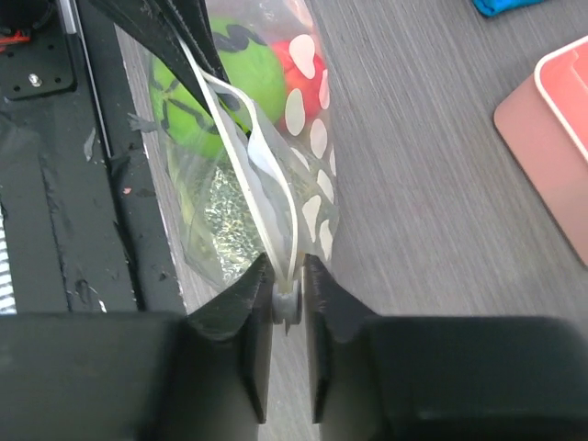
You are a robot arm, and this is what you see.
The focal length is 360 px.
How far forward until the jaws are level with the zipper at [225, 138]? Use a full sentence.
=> Depth-wise, along the approach, the zipper at [225, 138] lies in front of the fingers by 0.9 inches.
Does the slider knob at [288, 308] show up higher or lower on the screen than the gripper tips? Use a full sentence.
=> The slider knob at [288, 308] is lower in the shot.
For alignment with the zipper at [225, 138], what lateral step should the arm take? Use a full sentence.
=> With respect to the gripper tips, the lateral displacement of the zipper at [225, 138] is 0.9 inches left.
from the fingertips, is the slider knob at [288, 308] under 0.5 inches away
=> nope
